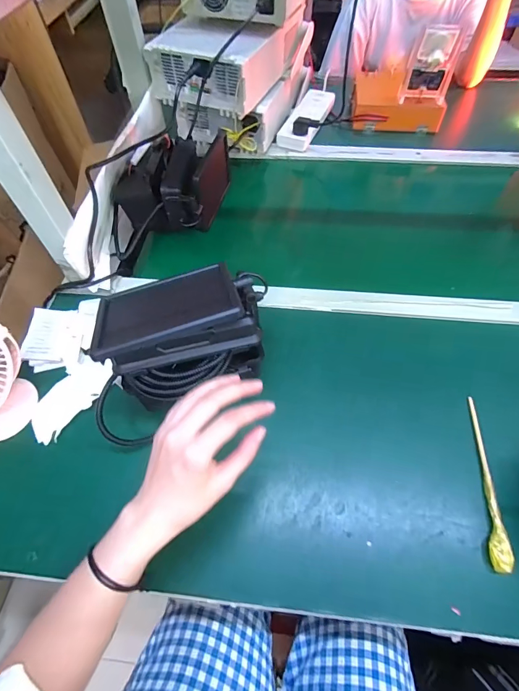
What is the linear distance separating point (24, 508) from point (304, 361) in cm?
42.1

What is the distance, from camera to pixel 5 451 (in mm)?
462

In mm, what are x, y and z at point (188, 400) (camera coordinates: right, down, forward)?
(-63, 49, 313)

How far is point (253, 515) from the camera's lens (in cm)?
42.3

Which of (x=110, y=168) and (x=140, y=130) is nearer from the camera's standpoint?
(x=110, y=168)

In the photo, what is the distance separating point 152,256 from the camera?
69.3cm

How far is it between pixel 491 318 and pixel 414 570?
37.3 cm

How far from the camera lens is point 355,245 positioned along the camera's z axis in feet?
3.709

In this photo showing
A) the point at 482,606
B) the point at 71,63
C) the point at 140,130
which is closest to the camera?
the point at 482,606

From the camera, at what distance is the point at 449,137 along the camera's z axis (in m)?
1.041

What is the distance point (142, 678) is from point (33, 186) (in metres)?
0.670

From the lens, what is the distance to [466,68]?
924 mm

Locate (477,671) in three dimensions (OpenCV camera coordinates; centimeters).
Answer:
(32.1, 47.9, 51.7)

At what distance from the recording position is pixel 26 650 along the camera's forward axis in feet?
0.943

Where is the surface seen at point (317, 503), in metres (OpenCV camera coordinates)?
(0.070, 0.192, 0.428)

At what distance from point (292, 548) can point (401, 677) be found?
0.876ft

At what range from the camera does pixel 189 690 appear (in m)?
0.455

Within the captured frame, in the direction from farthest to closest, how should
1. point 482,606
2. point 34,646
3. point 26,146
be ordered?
1. point 26,146
2. point 482,606
3. point 34,646

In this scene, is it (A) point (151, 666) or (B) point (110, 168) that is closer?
(A) point (151, 666)

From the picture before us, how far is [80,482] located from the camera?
445mm

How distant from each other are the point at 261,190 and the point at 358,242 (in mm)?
408

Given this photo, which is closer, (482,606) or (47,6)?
(482,606)

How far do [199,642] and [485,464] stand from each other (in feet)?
1.498
